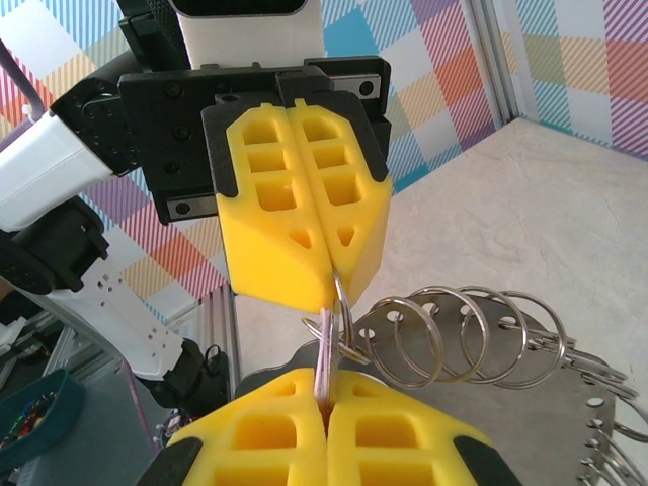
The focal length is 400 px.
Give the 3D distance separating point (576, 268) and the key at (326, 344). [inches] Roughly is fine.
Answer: 21 inches
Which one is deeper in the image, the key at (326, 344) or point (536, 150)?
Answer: Point (536, 150)
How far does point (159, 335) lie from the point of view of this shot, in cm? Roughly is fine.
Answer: 54 centimeters
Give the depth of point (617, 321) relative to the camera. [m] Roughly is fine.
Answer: 0.44 meters
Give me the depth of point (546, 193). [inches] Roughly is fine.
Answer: 25 inches
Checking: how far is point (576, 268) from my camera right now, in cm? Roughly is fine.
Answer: 51 centimeters
